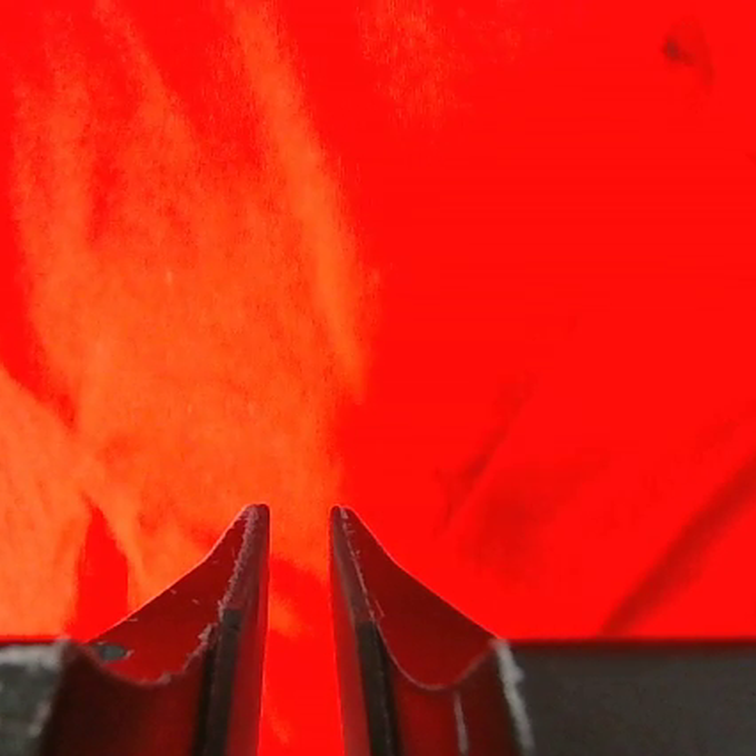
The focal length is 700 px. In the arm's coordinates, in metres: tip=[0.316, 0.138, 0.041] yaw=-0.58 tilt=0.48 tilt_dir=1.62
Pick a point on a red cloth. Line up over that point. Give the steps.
Red cloth: at (494, 275)
Where the gripper would land: (337, 449)
Offset right in the picture: about 0.034 m
Offset up in the picture: about 0.048 m
Picture right, in the arm's axes = (cos(yaw), sin(yaw)) = (cos(-0.58), sin(-0.58)) = (0.836, -0.548)
Picture up, in the arm's axes = (-sin(yaw), cos(yaw)) = (0.548, 0.836)
Move = offset right * picture right + offset up * picture up = 0.034 * (0.836, -0.548) + 0.048 * (0.548, 0.836) = (0.055, 0.021) m
Goal = tip + move = (0.316, 0.138) + (0.055, 0.021) = (0.371, 0.159) m
Distance to move = sqrt(0.055^2 + 0.021^2) = 0.059 m
Lined up to begin with (within 0.02 m)? 0.059 >= 0.02, so no
